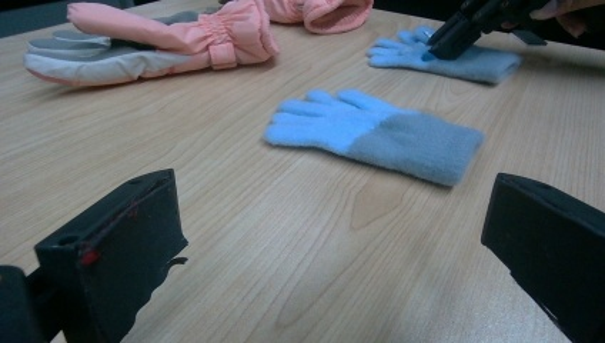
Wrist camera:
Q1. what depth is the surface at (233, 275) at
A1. 13.7 centimeters.

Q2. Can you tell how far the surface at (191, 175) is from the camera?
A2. 18.6 centimeters.

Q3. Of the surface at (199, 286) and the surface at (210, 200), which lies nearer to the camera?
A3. The surface at (199, 286).

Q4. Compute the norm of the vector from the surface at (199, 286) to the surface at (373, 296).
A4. 7.4 centimeters.

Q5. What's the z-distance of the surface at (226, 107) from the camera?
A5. 24.3 centimeters.

